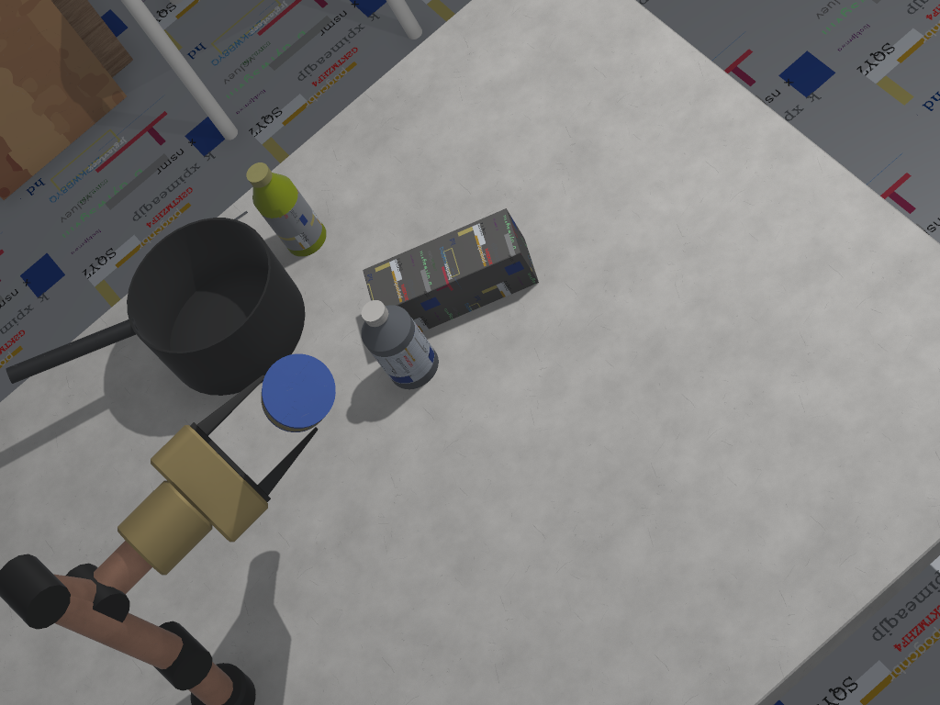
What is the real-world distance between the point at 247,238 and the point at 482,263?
1.107 feet

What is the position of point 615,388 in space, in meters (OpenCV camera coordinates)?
(0.174, 0.043, 2.786)

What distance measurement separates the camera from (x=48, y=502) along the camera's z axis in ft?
9.841

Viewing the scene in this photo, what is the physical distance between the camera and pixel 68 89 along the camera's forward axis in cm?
426.9

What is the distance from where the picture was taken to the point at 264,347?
293.5 cm

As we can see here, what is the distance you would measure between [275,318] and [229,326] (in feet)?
0.413

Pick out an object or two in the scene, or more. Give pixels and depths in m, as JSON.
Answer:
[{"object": "bottle", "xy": [297, 393], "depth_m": 2.402}]

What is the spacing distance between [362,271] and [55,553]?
1.737 feet

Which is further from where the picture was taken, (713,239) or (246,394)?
(713,239)

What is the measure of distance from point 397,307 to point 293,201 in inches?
9.63

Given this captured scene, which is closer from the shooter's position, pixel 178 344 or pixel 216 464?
pixel 216 464

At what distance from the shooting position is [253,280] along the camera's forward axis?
306.1cm

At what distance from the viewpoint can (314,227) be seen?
303.0 cm

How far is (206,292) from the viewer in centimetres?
307.9

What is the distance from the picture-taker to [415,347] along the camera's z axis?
2.835 metres

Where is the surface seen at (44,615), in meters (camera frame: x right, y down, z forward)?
(-0.439, 0.272, 2.411)

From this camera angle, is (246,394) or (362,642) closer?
(246,394)

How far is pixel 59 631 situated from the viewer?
2.892 meters
